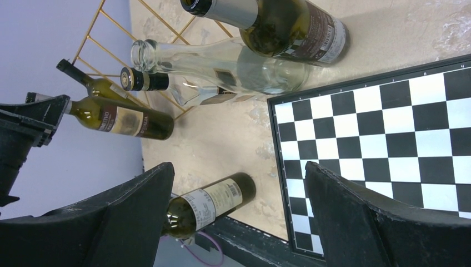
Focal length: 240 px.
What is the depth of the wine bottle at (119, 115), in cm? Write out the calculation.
Physical size ≈ 6.9 cm
Endpoints: (116, 133), (122, 102)
Apparent size = √((122 - 116)² + (133 - 102)²) = 32 px
Distance from the camera = focal length × physical size / apparent size = 240 × 6.9 / 32 = 51.8 cm
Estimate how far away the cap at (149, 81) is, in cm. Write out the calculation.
Physical size ≈ 5.8 cm
Endpoints: (120, 77), (167, 85)
Apparent size = √((167 - 120)² + (85 - 77)²) = 48 px
Distance from the camera = focal length × physical size / apparent size = 240 × 5.8 / 48 = 29.0 cm
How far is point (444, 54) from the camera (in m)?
0.310
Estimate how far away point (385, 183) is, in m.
0.357
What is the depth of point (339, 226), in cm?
6.5
